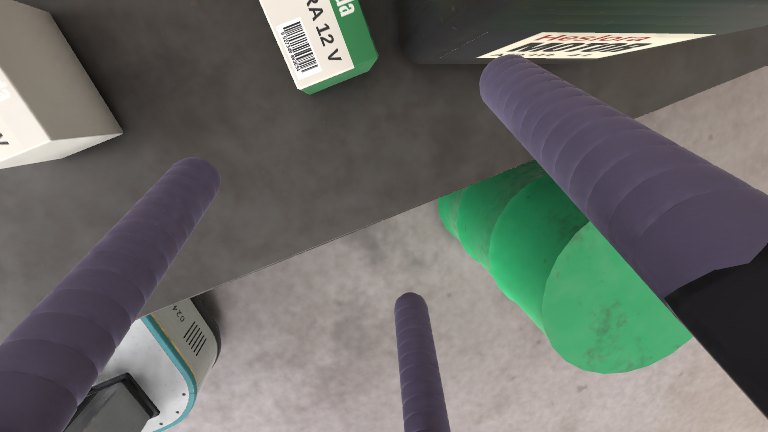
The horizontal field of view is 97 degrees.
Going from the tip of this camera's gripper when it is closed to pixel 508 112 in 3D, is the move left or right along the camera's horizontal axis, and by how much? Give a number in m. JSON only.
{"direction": "right", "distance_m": 0.037}

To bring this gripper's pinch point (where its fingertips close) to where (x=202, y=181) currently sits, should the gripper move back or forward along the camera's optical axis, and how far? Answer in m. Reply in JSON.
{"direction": "back", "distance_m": 0.027}

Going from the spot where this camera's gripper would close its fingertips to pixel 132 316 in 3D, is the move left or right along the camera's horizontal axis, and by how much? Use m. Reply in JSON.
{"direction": "left", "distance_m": 0.052}

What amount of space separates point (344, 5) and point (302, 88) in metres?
0.059

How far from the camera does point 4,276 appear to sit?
323 mm

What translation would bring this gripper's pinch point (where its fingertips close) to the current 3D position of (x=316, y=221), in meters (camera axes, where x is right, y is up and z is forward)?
(-0.062, -0.013, 0.203)

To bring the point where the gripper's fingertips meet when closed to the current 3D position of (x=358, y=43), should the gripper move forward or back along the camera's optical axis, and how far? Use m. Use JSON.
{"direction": "forward", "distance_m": 0.088}

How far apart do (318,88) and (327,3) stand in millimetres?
71

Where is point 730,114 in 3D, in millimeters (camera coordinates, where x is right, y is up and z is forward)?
(1105, 324, 1088)

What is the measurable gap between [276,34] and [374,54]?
2.54 inches

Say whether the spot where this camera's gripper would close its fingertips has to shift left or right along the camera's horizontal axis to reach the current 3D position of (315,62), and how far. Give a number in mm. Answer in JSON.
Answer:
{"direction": "left", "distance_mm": 40}

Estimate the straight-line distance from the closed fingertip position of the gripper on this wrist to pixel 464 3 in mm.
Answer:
94

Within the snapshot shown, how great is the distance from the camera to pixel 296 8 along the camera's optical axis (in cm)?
21.8

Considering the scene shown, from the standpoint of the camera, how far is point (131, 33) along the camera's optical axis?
27.8 centimetres

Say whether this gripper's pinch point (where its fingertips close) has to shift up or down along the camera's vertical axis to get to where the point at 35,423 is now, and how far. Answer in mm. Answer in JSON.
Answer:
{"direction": "down", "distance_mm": 41}

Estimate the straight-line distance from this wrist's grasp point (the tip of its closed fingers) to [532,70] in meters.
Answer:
0.075

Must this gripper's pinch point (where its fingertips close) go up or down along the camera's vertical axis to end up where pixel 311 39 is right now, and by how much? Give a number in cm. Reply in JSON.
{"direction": "up", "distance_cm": 10.9}

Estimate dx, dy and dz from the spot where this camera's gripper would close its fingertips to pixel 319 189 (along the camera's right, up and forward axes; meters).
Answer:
(-0.058, 0.018, 0.194)

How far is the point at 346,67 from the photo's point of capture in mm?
232

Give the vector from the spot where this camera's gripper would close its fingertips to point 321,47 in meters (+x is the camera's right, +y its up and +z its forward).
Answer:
(-0.036, 0.104, 0.086)
